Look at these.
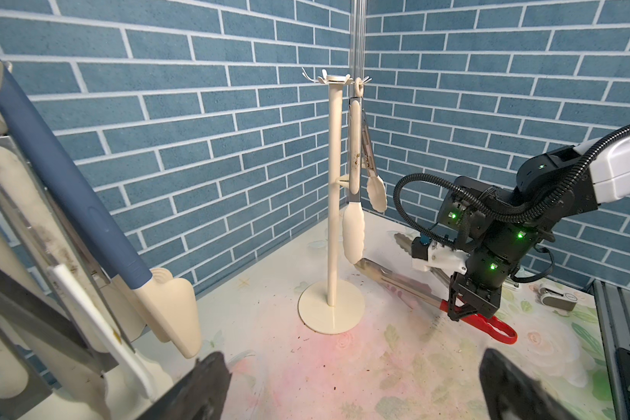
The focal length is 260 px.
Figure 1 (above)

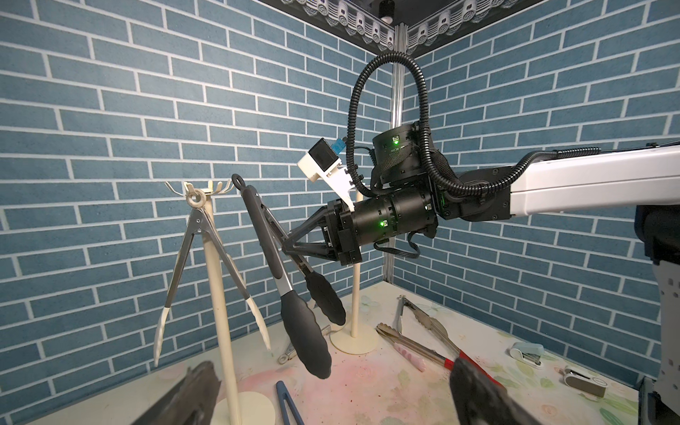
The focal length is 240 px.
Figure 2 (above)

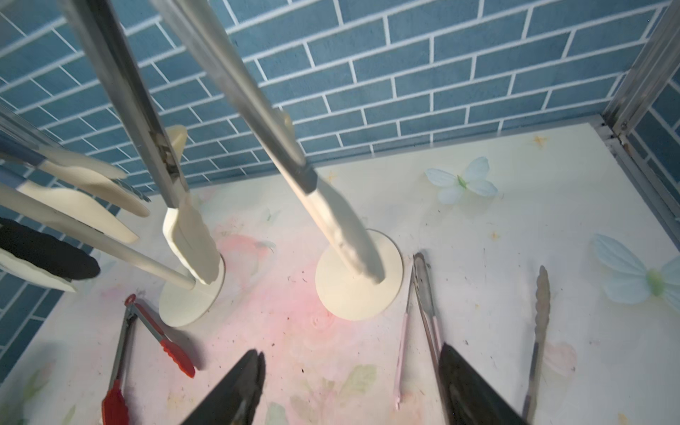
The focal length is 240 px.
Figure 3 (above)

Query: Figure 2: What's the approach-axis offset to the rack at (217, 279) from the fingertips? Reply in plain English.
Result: 214 mm forward.
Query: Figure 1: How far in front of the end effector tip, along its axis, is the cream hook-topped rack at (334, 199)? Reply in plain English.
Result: The cream hook-topped rack at (334, 199): 307 mm.
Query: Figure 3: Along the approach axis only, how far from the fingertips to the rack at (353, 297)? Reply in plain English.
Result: Approx. 214 mm.
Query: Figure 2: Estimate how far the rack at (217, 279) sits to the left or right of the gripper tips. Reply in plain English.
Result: 166 mm left.
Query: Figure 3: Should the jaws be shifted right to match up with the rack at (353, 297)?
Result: Yep
